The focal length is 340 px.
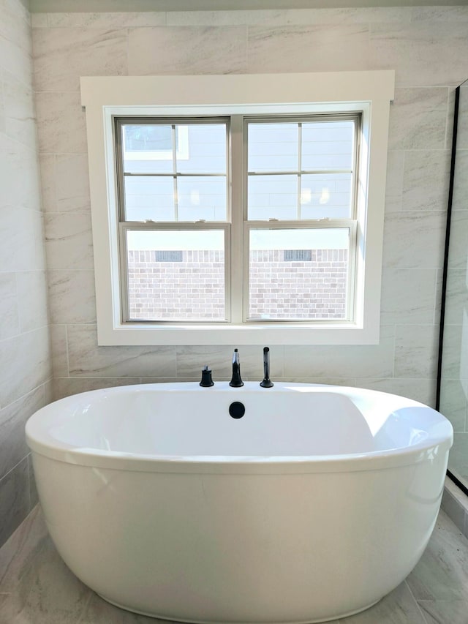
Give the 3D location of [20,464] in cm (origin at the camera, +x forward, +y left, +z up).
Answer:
(175, 109, -78)

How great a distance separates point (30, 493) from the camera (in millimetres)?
1833

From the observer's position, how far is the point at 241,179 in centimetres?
205

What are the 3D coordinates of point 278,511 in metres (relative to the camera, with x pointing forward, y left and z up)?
(1.06, -0.14, -0.62)

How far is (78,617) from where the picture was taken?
49.0 inches

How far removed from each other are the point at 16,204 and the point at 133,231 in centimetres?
62

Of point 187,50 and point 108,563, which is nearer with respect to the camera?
point 108,563

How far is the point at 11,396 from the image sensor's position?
1686 millimetres

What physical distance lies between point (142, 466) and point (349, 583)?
2.59ft

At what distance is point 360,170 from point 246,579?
205 cm

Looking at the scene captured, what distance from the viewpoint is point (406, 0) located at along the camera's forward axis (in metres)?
1.80

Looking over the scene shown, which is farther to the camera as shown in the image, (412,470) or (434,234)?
(434,234)

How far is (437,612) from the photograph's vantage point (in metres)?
1.27

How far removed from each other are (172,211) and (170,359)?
91cm

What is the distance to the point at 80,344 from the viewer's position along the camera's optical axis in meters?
2.06

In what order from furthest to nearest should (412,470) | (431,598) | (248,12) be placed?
(248,12) → (431,598) → (412,470)

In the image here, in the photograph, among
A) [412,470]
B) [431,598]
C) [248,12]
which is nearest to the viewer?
[412,470]

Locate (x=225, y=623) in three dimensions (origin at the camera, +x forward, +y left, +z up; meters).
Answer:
(1.18, 0.03, -1.07)

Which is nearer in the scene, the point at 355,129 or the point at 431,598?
the point at 431,598

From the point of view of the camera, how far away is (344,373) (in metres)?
2.07

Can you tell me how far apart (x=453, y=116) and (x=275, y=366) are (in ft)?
5.57

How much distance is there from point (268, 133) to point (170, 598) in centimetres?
227

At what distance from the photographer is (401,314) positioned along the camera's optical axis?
2016 millimetres
